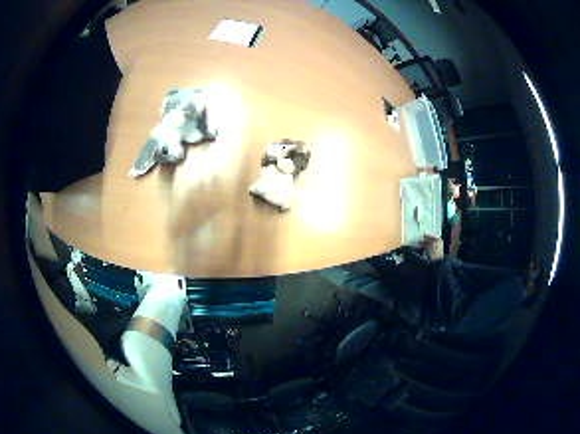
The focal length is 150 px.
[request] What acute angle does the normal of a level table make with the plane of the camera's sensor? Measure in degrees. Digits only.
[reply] 64
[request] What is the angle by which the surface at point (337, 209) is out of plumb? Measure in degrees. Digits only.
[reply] 90
